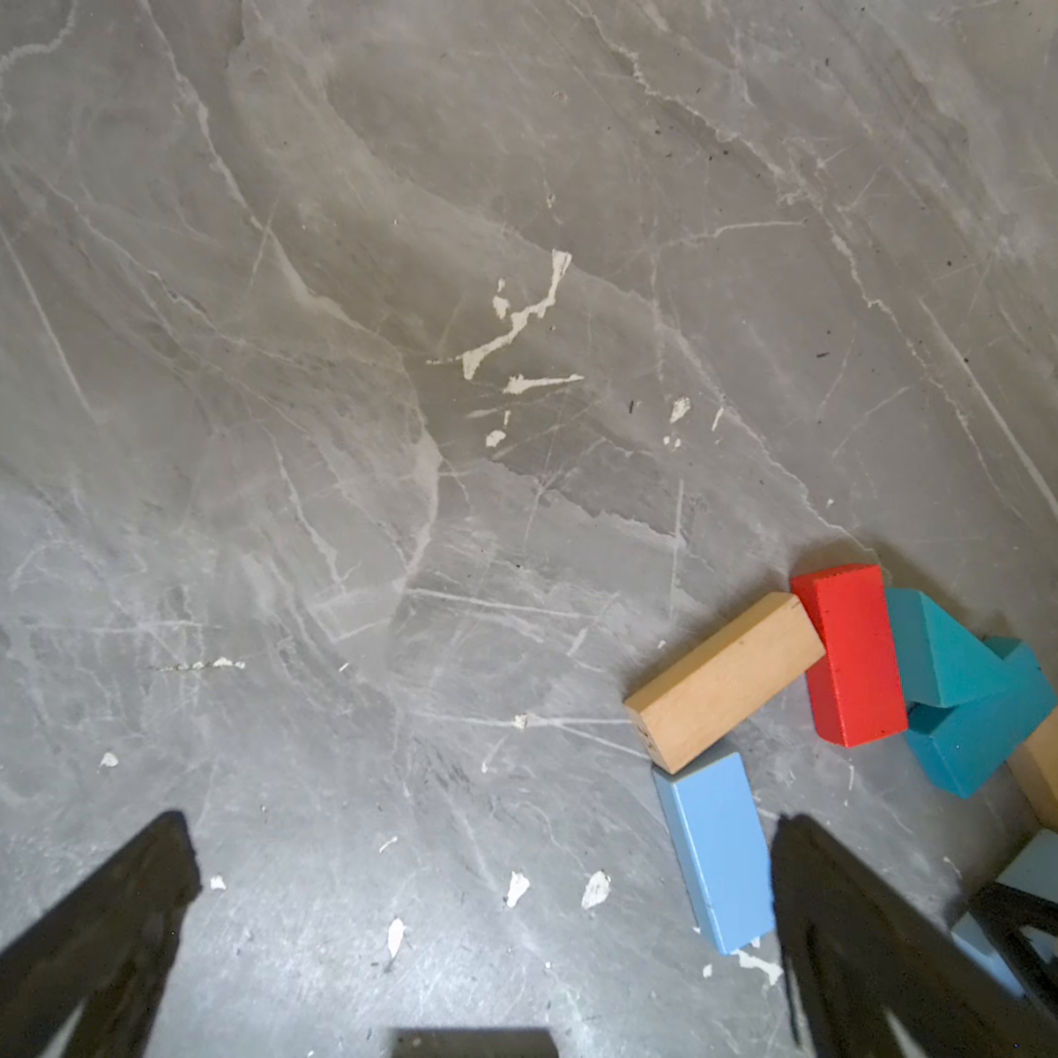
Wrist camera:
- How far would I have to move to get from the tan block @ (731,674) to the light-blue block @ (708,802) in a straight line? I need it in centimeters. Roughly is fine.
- 4 cm
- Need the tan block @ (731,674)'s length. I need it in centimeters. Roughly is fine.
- 8 cm
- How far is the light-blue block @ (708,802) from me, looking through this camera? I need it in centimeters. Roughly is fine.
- 21 cm
